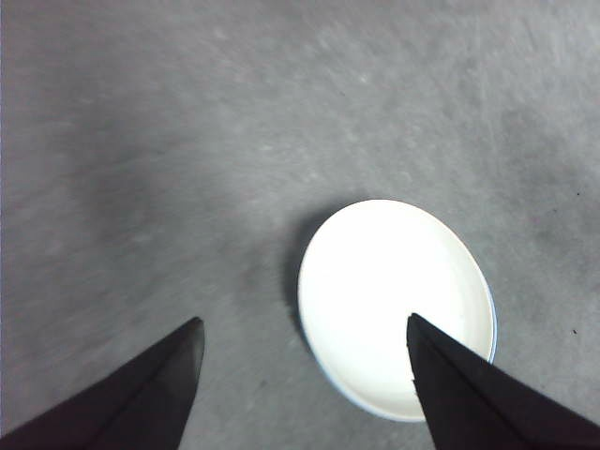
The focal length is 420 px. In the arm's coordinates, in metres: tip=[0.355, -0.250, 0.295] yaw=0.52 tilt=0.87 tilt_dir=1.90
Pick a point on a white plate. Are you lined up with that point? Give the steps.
White plate: pixel (382, 262)
Going straight down, the gripper lands at: (237, 411)
Gap right in the image ≈ 0.135 m
Gap up in the image ≈ 0.142 m
Image right, in the arm's axes = (cos(yaw), sin(yaw)) = (cos(0.52), sin(0.52)) = (0.868, 0.497)
Image up, in the arm's axes = (-sin(yaw), cos(yaw)) = (-0.497, 0.868)
Move = gap right × image right + gap up × image up = 0.135 × (0.868, 0.497) + 0.142 × (-0.497, 0.868) = (0.047, 0.190) m
New position = tip + move = (0.355, -0.250) + (0.047, 0.190) = (0.402, -0.060) m
Length of the move = √(0.047² + 0.190²) = 0.196 m
Lined up (within 0.02 m)? 0.196 ≥ 0.02, so no
